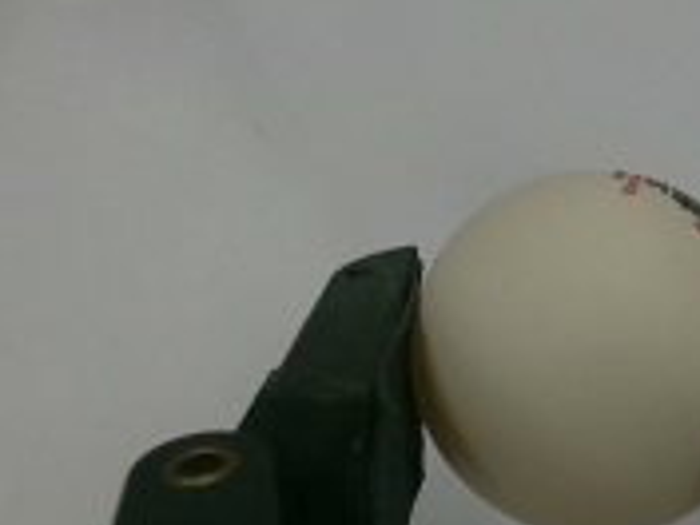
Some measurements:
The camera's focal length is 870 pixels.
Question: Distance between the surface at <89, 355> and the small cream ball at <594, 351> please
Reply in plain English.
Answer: Best guess: 0.126 m.

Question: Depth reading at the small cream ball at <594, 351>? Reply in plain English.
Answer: It's about 0.070 m away.

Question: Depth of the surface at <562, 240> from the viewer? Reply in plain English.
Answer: Around 0.074 m.

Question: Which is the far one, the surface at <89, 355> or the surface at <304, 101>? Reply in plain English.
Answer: The surface at <304, 101> is the farther one.

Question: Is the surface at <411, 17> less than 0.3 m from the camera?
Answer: Yes.

